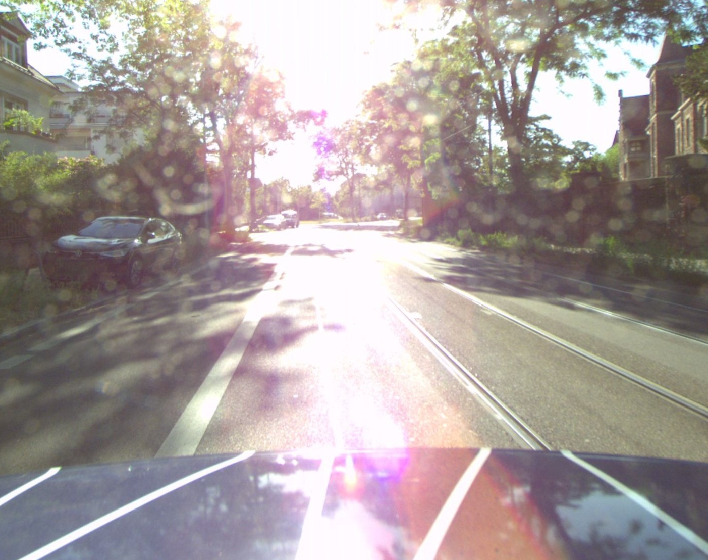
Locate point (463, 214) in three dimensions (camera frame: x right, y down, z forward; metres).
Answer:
(7.37, -4.56, 31.55)

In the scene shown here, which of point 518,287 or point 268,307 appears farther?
point 518,287

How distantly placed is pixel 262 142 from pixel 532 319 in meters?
35.3

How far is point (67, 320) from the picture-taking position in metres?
7.58

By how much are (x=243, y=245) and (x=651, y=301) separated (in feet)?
67.8

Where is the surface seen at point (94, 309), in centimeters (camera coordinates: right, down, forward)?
(-473, 52, 820)

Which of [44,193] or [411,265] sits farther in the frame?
[44,193]

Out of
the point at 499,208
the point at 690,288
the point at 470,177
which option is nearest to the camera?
the point at 690,288

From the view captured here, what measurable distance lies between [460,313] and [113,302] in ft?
22.3

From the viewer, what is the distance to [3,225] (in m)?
12.3

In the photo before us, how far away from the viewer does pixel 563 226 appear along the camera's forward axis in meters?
19.2

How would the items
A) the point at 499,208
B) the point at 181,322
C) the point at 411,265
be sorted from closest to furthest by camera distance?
the point at 181,322
the point at 411,265
the point at 499,208

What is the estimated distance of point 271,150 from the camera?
39.1 m

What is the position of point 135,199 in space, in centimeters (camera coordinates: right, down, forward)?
(-1279, -468, 2571)

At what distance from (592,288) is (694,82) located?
10.6m

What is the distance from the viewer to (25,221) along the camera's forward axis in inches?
502

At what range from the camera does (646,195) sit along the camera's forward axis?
47.4 ft

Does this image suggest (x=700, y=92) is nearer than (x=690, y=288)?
No

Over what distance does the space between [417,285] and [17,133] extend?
18.1 m

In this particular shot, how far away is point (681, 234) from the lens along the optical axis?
43.1ft

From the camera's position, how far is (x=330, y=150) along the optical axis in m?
69.1

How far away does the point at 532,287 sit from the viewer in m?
10.4

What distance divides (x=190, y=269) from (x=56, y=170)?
11.3 meters
